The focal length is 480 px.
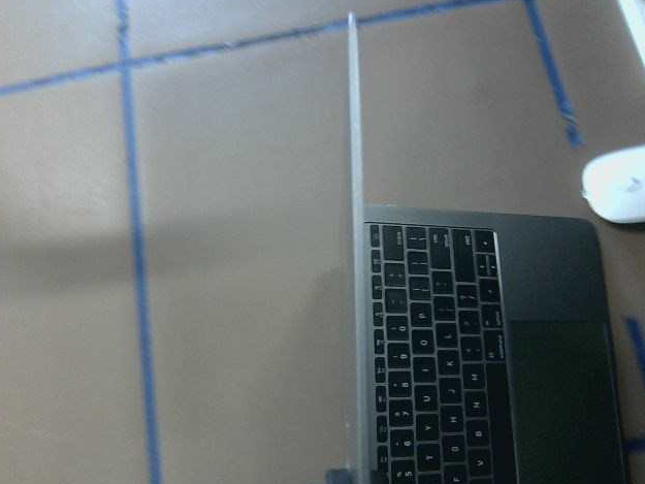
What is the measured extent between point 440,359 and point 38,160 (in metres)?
0.41

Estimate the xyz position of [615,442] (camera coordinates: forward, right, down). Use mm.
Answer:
(355, 219, 150)

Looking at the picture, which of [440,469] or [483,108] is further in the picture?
[483,108]

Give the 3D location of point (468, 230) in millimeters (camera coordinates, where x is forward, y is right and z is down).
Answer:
(378, 115, -9)

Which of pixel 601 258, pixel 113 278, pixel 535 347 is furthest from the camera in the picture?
pixel 113 278

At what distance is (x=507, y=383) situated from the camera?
34.9cm

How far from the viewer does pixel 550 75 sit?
1.422 ft

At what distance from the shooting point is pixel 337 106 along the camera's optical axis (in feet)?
1.46

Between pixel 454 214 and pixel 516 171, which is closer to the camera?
pixel 454 214

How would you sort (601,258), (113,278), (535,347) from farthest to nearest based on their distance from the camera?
(113,278) > (601,258) > (535,347)

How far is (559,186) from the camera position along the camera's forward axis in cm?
41.0

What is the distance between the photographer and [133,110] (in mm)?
462

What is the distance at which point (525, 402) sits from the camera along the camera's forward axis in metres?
0.35

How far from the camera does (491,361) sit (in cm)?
35.0

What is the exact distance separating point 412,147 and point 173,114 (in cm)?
22.7

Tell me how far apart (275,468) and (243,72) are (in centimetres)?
35.4

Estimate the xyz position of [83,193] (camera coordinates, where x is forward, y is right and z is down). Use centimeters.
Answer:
(44.6, -22.3, -4.5)

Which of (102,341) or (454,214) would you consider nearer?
(454,214)

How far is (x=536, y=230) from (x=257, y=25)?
325 mm

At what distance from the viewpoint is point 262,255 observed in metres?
0.42

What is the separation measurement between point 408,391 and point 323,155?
0.713ft

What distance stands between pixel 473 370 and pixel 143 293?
279mm

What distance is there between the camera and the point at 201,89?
1.514 feet
